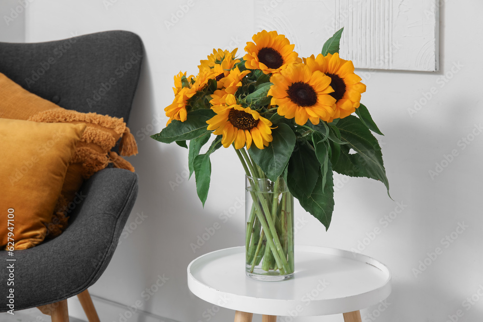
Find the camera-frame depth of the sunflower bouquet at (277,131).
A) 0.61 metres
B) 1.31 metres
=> B) 1.31 metres
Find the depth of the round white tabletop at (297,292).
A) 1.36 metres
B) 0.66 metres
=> A) 1.36 metres
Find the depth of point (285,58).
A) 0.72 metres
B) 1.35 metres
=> B) 1.35 metres
